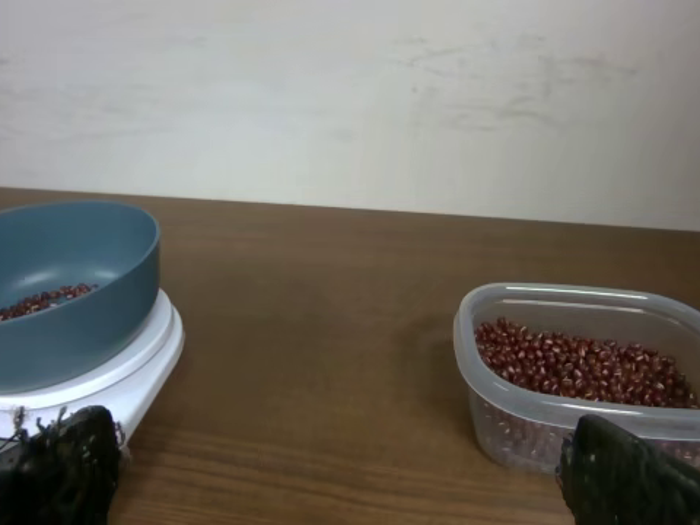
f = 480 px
<question>Figure out the distance from the fingertips to the bowl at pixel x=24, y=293.</question>
<answer>36.7 centimeters.</answer>
